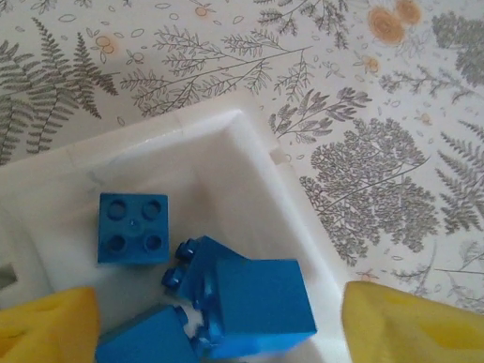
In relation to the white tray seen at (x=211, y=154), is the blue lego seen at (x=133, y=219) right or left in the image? Left
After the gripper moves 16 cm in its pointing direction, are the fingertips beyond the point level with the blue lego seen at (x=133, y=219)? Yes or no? Yes
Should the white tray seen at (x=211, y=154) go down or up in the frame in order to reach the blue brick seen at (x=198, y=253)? Down
